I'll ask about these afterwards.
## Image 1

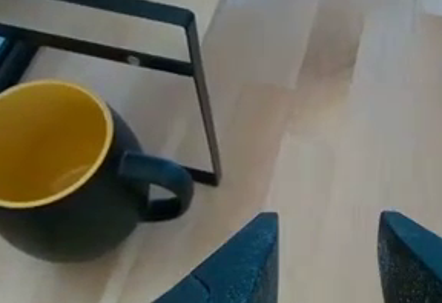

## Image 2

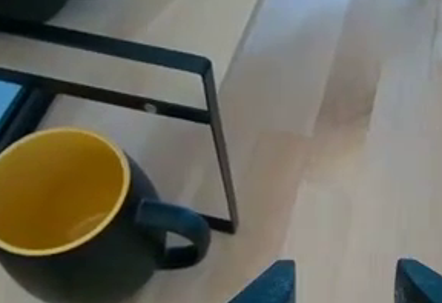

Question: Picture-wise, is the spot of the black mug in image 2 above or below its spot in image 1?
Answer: below

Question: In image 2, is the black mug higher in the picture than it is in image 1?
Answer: no

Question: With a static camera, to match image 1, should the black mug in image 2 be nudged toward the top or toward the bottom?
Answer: toward the top

